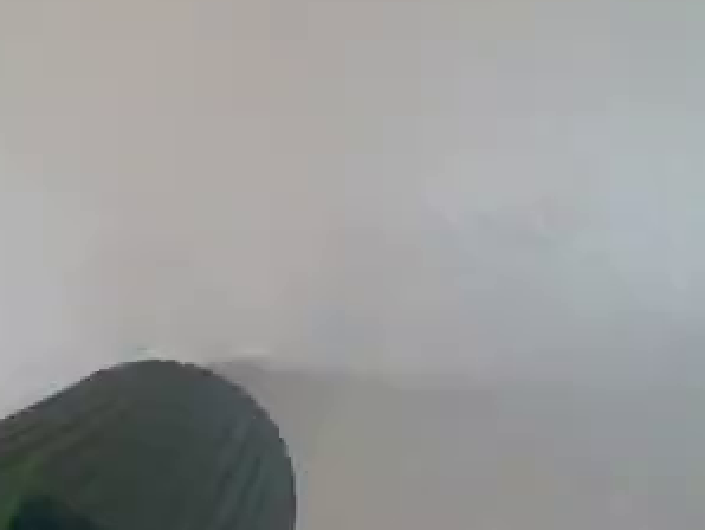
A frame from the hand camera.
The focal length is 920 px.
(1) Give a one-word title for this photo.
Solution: Curve
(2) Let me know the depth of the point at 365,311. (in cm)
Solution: ~33.0 centimetres
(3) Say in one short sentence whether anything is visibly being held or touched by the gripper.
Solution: Nothing can clearly be seen being held or touched by the gripper.
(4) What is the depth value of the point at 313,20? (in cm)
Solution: ~34.0 centimetres
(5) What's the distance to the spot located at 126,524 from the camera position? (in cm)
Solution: ~13.7 centimetres
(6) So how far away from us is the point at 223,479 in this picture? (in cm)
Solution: ~19.8 centimetres
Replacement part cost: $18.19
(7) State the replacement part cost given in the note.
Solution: $18.19
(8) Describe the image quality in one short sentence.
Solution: The image is blurry and low in detail, with soft, muted lighting.
